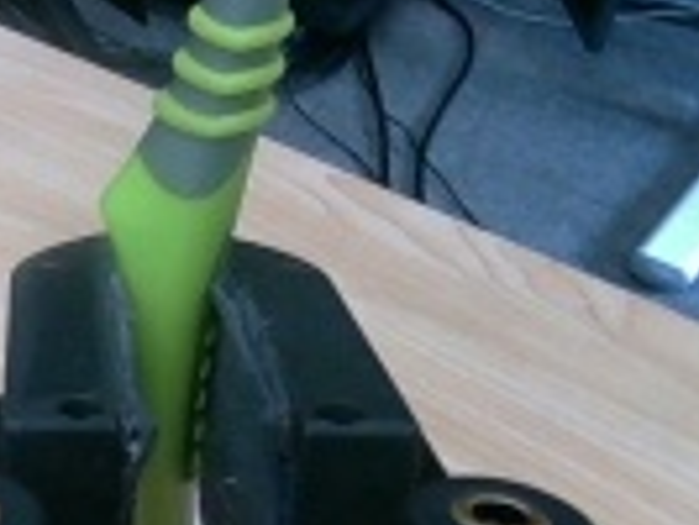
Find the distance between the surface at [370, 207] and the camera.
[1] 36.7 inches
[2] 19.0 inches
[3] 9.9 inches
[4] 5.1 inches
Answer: 2
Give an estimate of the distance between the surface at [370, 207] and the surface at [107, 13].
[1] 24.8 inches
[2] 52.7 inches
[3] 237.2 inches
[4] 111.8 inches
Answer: 2
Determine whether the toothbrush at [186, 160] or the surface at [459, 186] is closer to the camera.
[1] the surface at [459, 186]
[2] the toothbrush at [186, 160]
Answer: 2
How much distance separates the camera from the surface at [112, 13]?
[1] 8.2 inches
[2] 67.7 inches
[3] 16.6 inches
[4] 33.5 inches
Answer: 2
